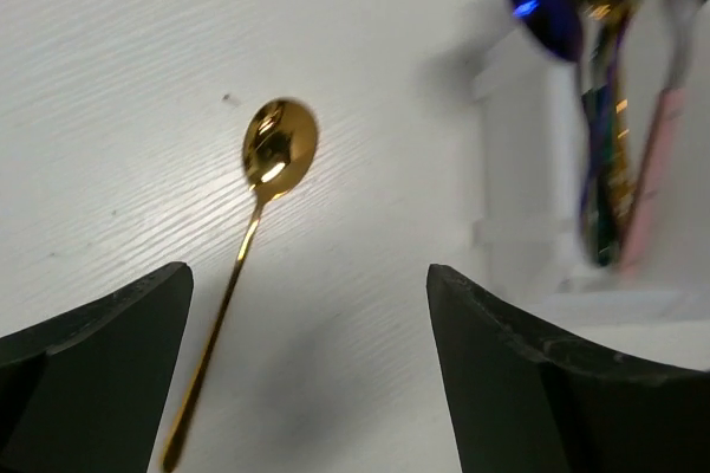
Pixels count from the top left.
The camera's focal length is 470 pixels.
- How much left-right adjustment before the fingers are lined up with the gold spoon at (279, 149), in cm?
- The left-right offset of the gold spoon at (279, 149) with respect to the end effector is 1.9 cm left.
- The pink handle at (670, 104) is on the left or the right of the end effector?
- To line up with the pink handle at (670, 104), the gripper must shift right.
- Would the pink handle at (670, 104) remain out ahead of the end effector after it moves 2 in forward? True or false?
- True.
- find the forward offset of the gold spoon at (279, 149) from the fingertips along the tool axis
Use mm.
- Measured along the approach axis, the fingertips are short of the gold spoon at (279, 149) by 104 mm.
